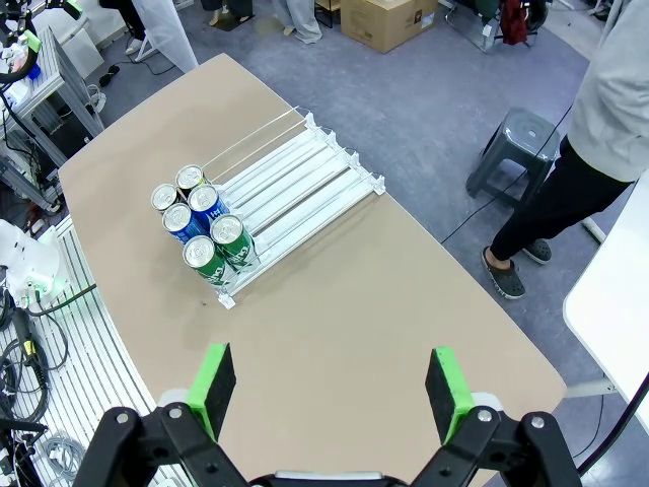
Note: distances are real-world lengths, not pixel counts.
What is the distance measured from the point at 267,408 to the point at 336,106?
176.1 centimetres

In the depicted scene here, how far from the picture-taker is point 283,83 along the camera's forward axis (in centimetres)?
204.1

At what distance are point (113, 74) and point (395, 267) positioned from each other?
2.77 meters

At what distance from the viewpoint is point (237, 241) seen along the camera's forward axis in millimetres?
546

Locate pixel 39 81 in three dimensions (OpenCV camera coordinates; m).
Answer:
(-1.426, -0.850, 1.274)

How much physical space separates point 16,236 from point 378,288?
88.1 centimetres

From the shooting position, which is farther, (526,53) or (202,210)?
(526,53)

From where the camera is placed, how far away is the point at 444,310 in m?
0.61

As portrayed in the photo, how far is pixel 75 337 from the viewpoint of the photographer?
77.2 centimetres

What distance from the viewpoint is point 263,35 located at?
2.27 metres

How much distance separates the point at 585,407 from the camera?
4.099 feet

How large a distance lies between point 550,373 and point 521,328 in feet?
3.34

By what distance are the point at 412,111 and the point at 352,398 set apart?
1757mm

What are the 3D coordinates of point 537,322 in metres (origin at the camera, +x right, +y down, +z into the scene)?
(0.977, 0.322, 1.447)

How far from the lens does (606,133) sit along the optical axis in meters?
0.64

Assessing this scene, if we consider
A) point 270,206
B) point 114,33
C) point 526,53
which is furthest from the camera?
point 114,33

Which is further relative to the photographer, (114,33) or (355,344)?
(114,33)

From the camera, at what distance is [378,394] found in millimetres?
567

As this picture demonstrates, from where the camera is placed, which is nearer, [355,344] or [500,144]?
[355,344]

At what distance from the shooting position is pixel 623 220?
25.84 inches

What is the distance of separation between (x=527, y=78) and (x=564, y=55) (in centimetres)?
65.5

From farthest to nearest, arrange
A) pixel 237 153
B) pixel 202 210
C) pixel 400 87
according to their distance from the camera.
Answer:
1. pixel 400 87
2. pixel 237 153
3. pixel 202 210

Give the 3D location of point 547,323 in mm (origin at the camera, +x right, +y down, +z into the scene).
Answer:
(1028, 329, 1441)
